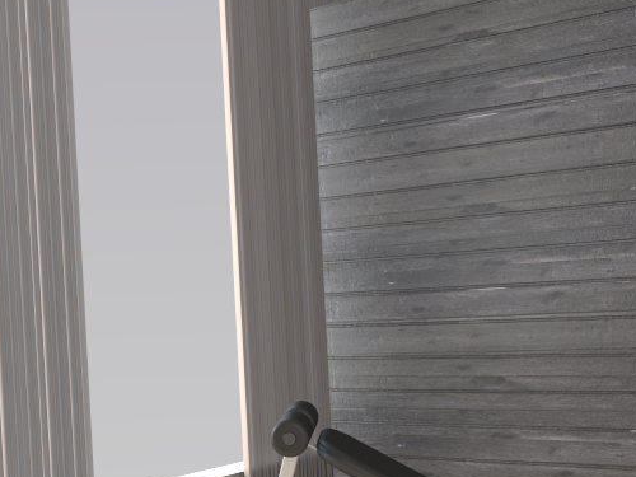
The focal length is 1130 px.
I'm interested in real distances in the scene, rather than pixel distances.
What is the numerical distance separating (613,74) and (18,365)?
2.21 metres

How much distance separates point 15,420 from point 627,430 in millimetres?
2056

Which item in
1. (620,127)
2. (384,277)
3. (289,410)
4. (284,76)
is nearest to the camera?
(289,410)

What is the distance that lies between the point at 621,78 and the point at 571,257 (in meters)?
0.61

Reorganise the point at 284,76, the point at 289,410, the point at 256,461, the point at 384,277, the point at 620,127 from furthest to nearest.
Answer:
the point at 284,76 > the point at 256,461 > the point at 384,277 > the point at 620,127 > the point at 289,410

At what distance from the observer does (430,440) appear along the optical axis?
422 centimetres

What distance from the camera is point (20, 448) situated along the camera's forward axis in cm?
371

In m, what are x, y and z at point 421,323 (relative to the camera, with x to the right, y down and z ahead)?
(0.39, 0.32, 4.26)

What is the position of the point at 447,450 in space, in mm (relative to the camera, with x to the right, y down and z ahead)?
(476, 786, 4189)

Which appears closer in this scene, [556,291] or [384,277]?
[556,291]

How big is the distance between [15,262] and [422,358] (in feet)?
5.06

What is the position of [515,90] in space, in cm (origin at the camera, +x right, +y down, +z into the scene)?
(69, -51, 407)

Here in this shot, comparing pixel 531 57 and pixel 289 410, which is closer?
pixel 289 410

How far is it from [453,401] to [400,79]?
1.22 meters

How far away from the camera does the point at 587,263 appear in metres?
3.92

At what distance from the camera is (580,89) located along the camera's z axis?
3939 millimetres

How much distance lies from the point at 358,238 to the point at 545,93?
2.93ft

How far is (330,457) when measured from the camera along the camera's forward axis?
96.1 inches

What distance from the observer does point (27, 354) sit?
3.79 m

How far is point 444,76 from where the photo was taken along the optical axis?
422cm

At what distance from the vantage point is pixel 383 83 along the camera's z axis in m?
4.36

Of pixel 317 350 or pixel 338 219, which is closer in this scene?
pixel 338 219

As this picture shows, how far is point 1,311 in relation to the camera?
369 cm
